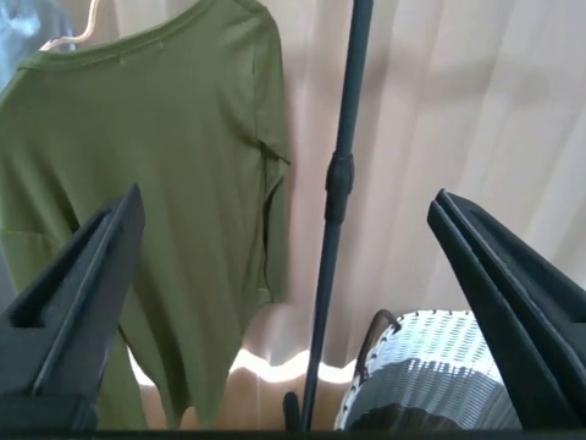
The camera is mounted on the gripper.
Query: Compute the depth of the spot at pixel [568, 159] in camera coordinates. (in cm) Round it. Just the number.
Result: 81
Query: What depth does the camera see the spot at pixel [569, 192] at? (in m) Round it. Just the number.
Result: 0.85
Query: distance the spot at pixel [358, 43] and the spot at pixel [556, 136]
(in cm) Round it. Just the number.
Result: 53
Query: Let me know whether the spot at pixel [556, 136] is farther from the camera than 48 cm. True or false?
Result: true
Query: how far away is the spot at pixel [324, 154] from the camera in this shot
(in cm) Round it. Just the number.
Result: 81
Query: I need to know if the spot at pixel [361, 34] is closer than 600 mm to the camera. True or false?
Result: true
